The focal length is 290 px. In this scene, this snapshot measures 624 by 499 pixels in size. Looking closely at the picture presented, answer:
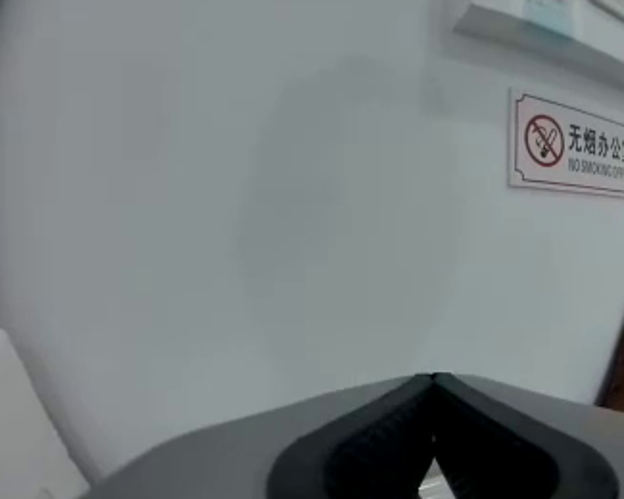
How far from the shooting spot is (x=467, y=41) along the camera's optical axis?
0.239 metres

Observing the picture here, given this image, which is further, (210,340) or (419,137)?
(210,340)

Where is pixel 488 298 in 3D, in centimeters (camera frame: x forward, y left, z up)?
(28.5, -19.5, -6.0)

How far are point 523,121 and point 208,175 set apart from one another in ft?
1.104

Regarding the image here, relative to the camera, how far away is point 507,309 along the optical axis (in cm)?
28.6

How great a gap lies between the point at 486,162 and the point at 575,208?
0.487ft

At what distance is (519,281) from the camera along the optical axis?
279mm

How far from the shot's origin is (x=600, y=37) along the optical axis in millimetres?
174

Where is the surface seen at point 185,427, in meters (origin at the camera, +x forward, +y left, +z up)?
(0.324, 0.158, -0.199)

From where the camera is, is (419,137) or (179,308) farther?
(179,308)

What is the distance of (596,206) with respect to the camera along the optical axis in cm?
25.5

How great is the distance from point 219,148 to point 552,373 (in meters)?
0.496

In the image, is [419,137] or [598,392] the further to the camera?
[598,392]

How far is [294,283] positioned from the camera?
11.46 inches

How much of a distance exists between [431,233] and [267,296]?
17.4 centimetres

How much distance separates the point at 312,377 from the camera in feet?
1.010

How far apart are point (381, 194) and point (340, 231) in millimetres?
53

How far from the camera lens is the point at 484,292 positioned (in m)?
0.284

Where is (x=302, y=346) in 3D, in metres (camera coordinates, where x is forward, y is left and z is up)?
(0.302, 0.013, -0.098)

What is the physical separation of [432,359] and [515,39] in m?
0.387

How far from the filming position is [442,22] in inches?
9.36
